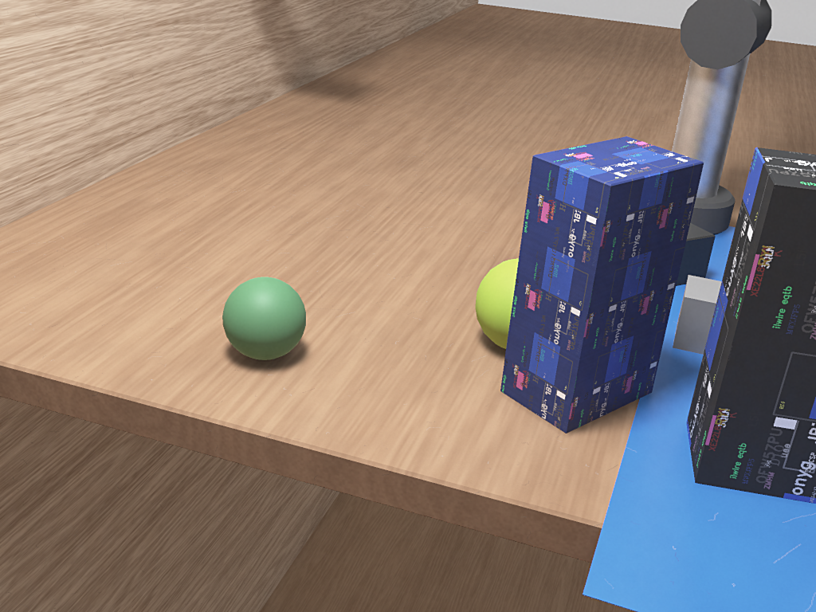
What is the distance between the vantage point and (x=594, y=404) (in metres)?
0.59

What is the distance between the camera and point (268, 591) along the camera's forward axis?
1.67 meters

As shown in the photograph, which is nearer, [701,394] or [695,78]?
[701,394]

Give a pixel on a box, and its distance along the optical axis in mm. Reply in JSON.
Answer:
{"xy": [596, 276], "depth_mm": 534}

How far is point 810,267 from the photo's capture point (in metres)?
0.48

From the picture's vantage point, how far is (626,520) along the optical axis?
51.1 centimetres

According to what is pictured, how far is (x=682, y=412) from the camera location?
2.024ft

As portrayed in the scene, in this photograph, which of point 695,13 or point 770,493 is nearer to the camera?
point 770,493

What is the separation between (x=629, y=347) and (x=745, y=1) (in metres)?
0.40

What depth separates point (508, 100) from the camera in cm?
136.5

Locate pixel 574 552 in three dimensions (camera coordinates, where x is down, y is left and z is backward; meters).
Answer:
(0.141, -0.095, -0.520)

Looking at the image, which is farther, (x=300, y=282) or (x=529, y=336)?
(x=300, y=282)

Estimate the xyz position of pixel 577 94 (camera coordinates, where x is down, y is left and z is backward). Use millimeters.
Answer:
(-332, -266, -1429)

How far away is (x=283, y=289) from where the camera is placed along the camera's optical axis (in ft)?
2.03

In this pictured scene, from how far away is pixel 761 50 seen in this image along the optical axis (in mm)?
1901

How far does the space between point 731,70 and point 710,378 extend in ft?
1.39

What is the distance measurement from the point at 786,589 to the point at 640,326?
0.603 ft

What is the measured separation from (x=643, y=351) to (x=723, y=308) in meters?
0.08
